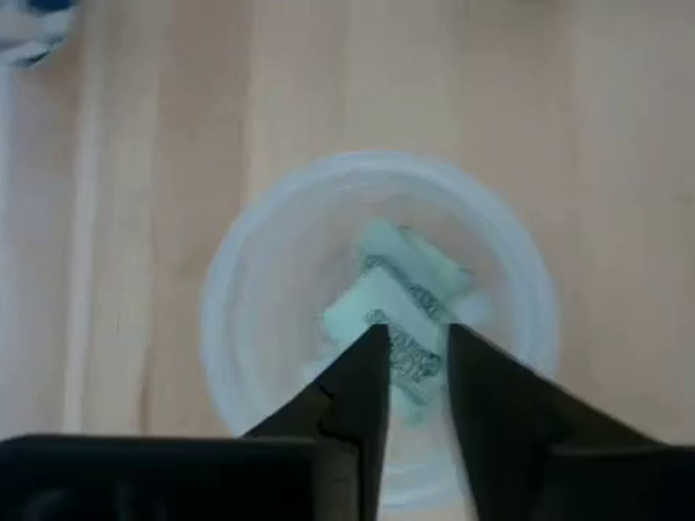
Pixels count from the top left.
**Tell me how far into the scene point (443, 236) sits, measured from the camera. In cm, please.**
18.9

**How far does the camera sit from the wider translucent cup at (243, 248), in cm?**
15.8

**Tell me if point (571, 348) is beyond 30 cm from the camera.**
no

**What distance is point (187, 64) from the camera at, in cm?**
23.0

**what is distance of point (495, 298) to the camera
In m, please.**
0.181

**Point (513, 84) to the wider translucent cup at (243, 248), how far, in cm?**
12.6

